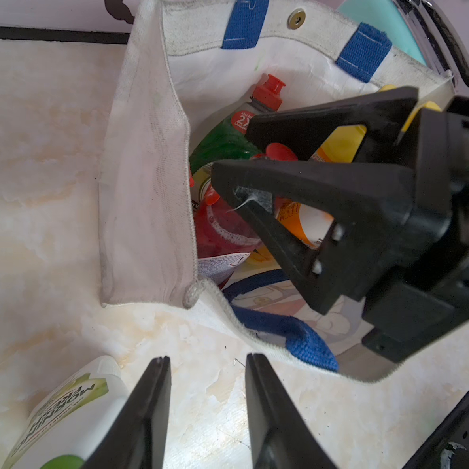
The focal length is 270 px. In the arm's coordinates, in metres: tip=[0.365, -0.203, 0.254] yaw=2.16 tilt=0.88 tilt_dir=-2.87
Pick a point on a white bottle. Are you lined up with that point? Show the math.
White bottle: pixel (72, 418)
Spot straight below the gripper: (131, 341)
Error right in the image ≈ -0.047 m
Error up in the image ≈ -0.036 m
Image right, in the arm's axes = (cos(yaw), sin(yaw)) = (cos(2.16), sin(2.16)) = (-0.556, 0.831)
Image up, in the arm's axes = (-sin(yaw), cos(yaw)) = (-0.831, -0.556)
Move = error right × image right + error up × image up = -0.047 × (-0.556, 0.831) + (-0.036) × (-0.831, -0.556) = (0.056, -0.019) m
New position = tip + move = (0.365, -0.203) + (0.056, -0.019) = (0.421, -0.222) m
Distance to move = √(0.056² + (-0.019)²) = 0.059 m
Lined up (within 0.02 m)? 0.059 ≥ 0.02, so no
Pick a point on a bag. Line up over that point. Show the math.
Bag: pixel (204, 48)
Spot straight below the gripper: (131, 341)
Error right in the image ≈ 0.006 m
Error up in the image ≈ 0.174 m
Image right, in the arm's axes = (cos(yaw), sin(yaw)) = (cos(2.16), sin(2.16)) = (-0.556, 0.831)
Image up, in the arm's axes = (-sin(yaw), cos(yaw)) = (-0.831, -0.556)
Move = error right × image right + error up × image up = 0.006 × (-0.556, 0.831) + 0.174 × (-0.831, -0.556) = (-0.148, -0.092) m
New position = tip + move = (0.365, -0.203) + (-0.148, -0.092) = (0.217, -0.295) m
Distance to move = √((-0.148)² + (-0.092)²) = 0.174 m
Lined up to begin with (within 0.02 m)? 0.174 ≥ 0.02, so no
